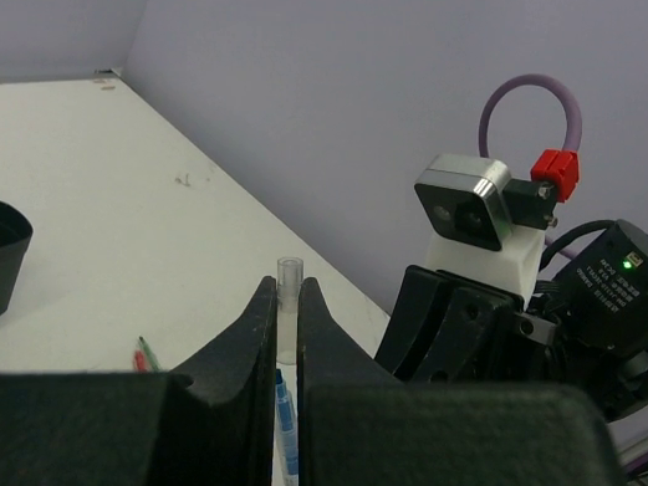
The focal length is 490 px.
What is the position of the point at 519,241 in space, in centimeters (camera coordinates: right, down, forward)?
(9.3, -0.1, 23.2)

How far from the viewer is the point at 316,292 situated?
0.137 meters

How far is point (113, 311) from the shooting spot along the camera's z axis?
0.495m

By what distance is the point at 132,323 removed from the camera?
49.7cm

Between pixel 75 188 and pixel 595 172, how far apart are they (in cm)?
65.7

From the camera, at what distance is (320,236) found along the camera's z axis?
816 mm

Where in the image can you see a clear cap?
(290, 292)

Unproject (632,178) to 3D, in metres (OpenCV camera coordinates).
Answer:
(0.384, -0.081, 0.605)

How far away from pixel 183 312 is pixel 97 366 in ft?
0.385

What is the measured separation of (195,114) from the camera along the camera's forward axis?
850 millimetres

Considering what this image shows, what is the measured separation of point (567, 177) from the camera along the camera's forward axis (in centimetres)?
22.1

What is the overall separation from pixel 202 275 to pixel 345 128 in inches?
12.47

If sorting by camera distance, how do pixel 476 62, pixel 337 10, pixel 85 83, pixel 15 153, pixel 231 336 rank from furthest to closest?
pixel 85 83 > pixel 337 10 > pixel 476 62 > pixel 15 153 > pixel 231 336

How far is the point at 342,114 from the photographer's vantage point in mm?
738

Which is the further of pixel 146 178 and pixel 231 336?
pixel 146 178

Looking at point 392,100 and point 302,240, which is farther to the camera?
point 302,240

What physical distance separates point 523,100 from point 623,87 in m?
0.113

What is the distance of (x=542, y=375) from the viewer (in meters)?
0.248
